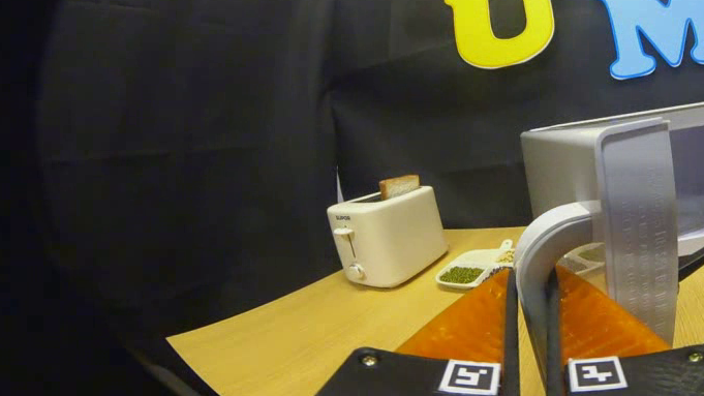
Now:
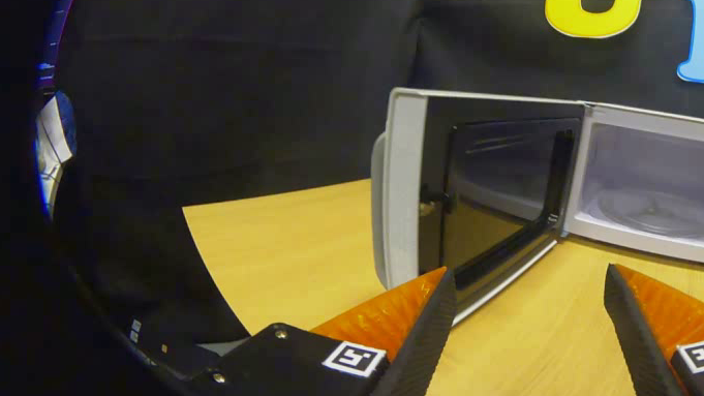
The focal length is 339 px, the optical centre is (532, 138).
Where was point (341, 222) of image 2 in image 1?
[326, 329]
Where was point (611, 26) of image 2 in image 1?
[530, 46]
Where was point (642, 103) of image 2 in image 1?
[587, 115]
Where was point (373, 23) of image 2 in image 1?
[284, 102]
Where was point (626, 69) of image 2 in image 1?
[559, 86]
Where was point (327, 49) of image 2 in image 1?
[245, 139]
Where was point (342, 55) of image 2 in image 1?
[262, 143]
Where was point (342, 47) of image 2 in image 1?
[260, 134]
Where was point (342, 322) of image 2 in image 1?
on the gripper
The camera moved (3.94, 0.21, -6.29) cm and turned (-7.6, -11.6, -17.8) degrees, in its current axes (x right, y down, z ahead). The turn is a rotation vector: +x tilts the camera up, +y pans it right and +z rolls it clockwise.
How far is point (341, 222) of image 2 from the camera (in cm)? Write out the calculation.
Match in image 1: (326, 329)
Lens distortion: too large to triangulate
Depth by eye ≈ 44.8 cm
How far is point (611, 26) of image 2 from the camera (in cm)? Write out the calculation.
Match in image 1: (530, 46)
Lens distortion: too large to triangulate
Depth by eye ≈ 80.3 cm
